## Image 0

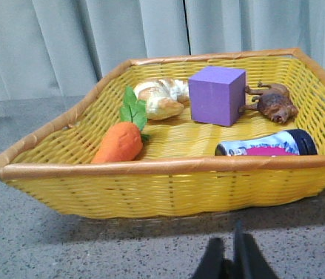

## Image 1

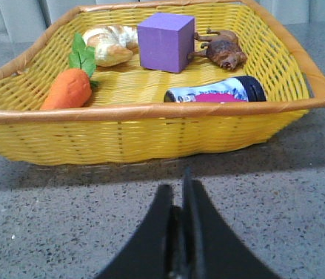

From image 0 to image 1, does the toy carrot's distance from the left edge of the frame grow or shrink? Shrink
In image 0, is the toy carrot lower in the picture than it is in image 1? Yes
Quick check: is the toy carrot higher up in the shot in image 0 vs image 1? No
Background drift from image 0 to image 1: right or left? Left
